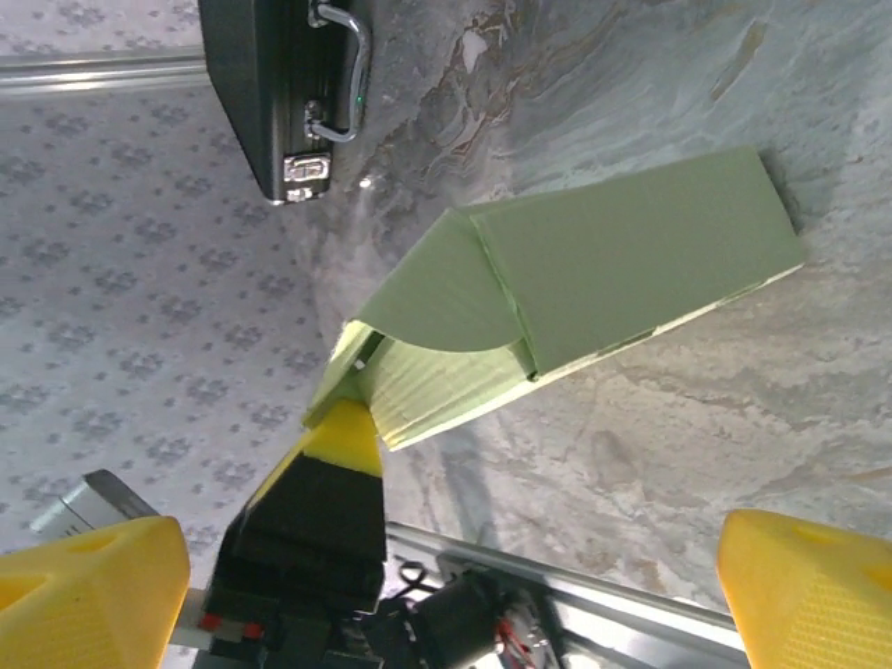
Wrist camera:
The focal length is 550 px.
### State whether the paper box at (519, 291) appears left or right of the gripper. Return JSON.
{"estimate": "right"}

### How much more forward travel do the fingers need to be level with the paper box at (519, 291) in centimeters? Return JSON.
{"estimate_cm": 5.0}

